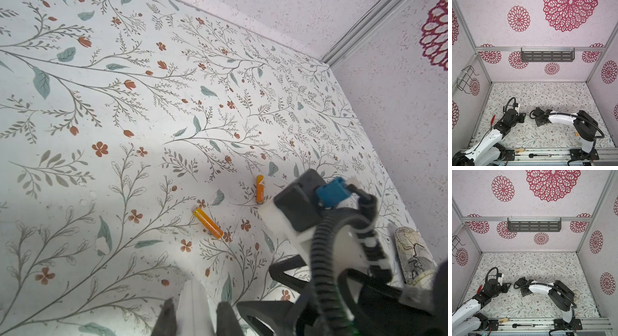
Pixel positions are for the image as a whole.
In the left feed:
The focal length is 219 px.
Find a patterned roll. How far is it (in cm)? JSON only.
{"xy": [413, 257], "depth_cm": 42.1}
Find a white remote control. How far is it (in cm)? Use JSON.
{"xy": [192, 335], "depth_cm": 7.1}
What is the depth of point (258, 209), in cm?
31.5
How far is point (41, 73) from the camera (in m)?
0.24
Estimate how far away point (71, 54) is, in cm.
27.0
